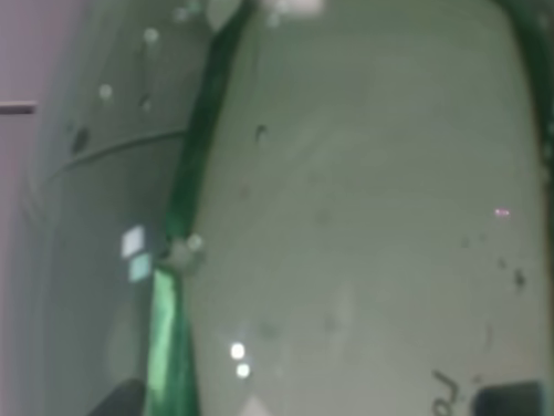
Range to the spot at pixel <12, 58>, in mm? 403 millimeters, roughly.
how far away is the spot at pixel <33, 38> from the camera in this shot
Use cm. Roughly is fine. 41 centimeters, roughly.
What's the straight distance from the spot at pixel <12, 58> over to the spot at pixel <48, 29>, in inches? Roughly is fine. Estimated: 1 inch.
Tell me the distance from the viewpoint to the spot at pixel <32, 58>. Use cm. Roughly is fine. It's 40 centimeters away.
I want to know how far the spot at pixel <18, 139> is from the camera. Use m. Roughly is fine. I'd say 0.41 meters.
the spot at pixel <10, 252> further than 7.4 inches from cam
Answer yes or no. Yes
